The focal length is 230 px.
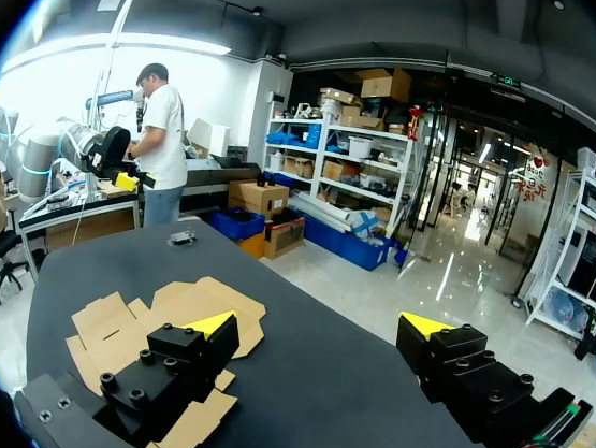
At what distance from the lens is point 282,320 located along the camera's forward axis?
436 millimetres

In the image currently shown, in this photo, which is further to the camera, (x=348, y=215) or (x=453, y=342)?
(x=348, y=215)

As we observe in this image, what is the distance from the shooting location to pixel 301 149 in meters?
3.085

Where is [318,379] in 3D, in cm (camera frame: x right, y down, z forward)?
(2.9, 25.6, 30.7)

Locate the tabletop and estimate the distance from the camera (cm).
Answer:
(320, 406), 25.6 cm

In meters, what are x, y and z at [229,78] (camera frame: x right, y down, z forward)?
(-1.134, -2.297, 2.942)

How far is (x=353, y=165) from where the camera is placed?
9.197ft

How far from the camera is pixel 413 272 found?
2.269m

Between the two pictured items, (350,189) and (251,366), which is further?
(350,189)

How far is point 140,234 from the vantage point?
2.184 ft

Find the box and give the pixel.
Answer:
[115, 326]

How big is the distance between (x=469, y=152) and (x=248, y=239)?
5.662m

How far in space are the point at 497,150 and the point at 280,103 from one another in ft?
16.458

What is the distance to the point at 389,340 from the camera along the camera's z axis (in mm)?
1316

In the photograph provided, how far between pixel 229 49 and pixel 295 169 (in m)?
2.135

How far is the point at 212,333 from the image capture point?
0.288 ft

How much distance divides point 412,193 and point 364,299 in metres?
1.486

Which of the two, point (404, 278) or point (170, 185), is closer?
point (170, 185)

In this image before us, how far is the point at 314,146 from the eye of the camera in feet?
9.634
